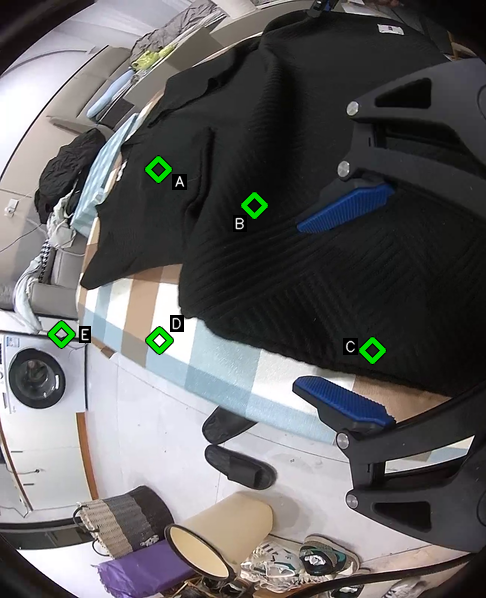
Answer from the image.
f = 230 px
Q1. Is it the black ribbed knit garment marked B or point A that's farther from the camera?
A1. point A

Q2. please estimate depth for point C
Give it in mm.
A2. around 109 mm

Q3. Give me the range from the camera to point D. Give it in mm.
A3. around 237 mm

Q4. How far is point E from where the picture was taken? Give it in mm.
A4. around 1504 mm

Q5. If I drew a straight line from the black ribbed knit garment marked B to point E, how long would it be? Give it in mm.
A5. around 2000 mm

